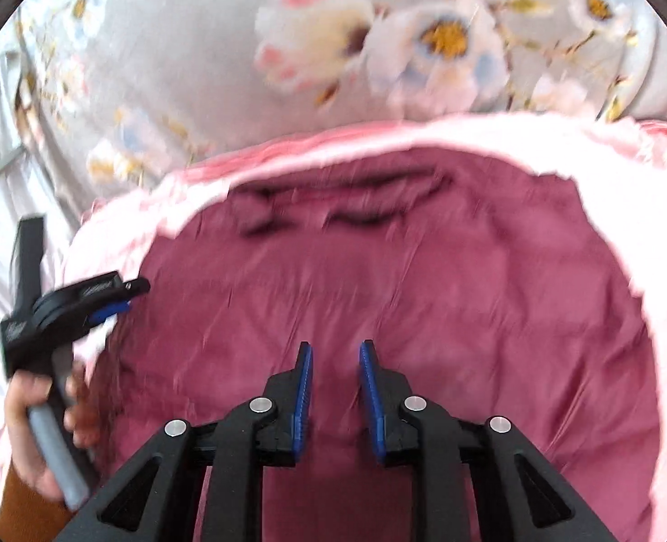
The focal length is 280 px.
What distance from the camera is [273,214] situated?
282 millimetres

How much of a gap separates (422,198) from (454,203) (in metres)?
0.029

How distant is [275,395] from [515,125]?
0.436 metres

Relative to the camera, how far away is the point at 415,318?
0.150 meters

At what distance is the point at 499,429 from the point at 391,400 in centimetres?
3.6

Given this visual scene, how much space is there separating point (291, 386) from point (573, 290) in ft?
0.514

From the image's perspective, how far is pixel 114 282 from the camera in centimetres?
18.0

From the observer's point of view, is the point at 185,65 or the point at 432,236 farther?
the point at 185,65

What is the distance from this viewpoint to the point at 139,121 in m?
0.394

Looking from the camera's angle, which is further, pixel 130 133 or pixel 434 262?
pixel 130 133

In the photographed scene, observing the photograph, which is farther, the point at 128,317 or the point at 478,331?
the point at 128,317

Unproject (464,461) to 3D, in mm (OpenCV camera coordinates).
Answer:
(39, 55, 62)

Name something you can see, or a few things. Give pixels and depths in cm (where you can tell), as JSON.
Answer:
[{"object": "dark red garment", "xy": [401, 295], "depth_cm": 16.5}, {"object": "flower-printed sheet", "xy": [160, 68]}]

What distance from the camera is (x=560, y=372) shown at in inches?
3.68

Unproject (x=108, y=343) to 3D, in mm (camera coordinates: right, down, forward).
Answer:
(-265, 82, 244)

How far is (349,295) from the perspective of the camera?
0.595ft

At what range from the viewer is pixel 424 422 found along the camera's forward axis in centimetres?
6.7

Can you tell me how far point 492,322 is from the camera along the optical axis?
0.127m
